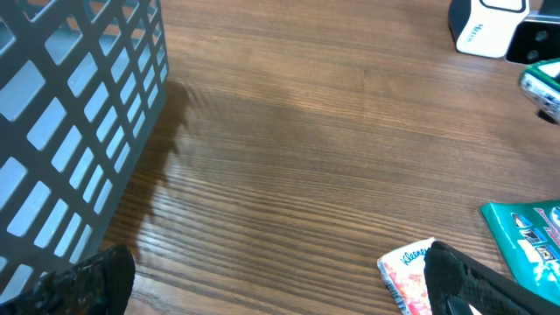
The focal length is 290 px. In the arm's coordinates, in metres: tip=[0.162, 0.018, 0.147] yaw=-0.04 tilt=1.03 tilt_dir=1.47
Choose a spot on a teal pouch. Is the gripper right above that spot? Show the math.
Teal pouch: pixel (523, 224)
Going straight down, the gripper lands at: (259, 306)
Offset right in the image ≈ 0.258 m
Offset up in the image ≈ 0.075 m
Image right, in the arm's axes = (cos(yaw), sin(yaw)) = (cos(-0.04), sin(-0.04)) = (0.999, -0.040)
Image up, in the arm's axes = (-sin(yaw), cos(yaw)) = (0.040, 0.999)
Move = offset right × image right + offset up × image up = 0.258 × (0.999, -0.040) + 0.075 × (0.040, 0.999) = (0.261, 0.065) m
Target = tip + move = (0.162, 0.018) + (0.261, 0.065) = (0.423, 0.083) m
Length of the move = √(0.261² + 0.065²) = 0.269 m
Lined up (within 0.02 m)? 0.269 ≥ 0.02, so no
